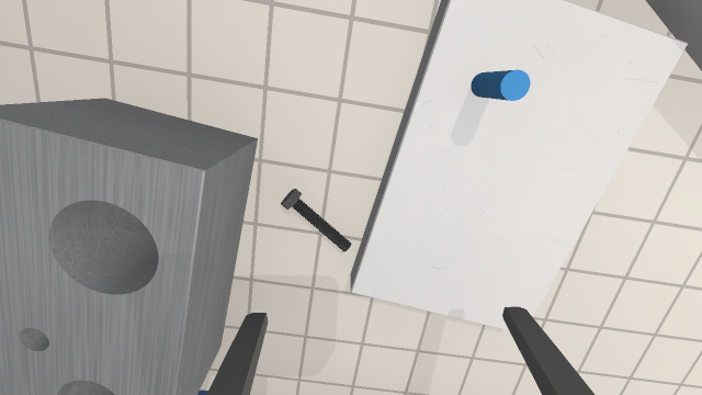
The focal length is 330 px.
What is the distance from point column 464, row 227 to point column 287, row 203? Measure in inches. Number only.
3
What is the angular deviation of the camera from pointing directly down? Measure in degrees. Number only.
19
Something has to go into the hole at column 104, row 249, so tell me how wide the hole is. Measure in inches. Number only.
1
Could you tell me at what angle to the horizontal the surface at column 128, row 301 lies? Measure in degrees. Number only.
0
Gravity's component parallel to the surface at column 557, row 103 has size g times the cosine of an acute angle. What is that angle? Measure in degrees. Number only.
90
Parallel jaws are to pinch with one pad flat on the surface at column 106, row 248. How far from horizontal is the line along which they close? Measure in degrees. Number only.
0
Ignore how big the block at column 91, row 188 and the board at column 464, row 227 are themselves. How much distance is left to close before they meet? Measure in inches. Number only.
2
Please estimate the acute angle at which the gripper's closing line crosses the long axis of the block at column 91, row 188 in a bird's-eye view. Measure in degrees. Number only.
74
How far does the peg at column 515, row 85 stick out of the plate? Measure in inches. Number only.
1
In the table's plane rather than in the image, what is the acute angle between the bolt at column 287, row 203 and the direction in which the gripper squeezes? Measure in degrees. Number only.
45
